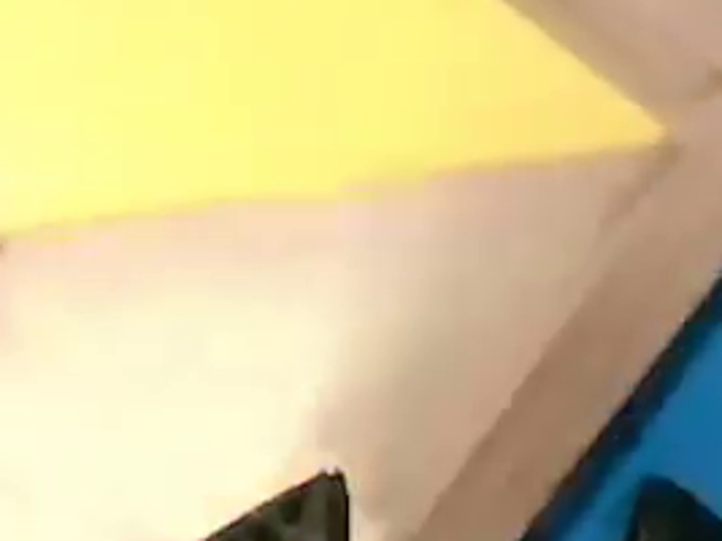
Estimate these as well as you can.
* **depth reading for the tray floor at 131,407:** 124 millimetres
* **depth reading for the point at 655,353:** 112 millimetres
* **depth reading for the point at 147,509:** 128 millimetres
* **depth reading for the point at 631,385:** 113 millimetres
* **depth reading for the point at 396,393:** 120 millimetres
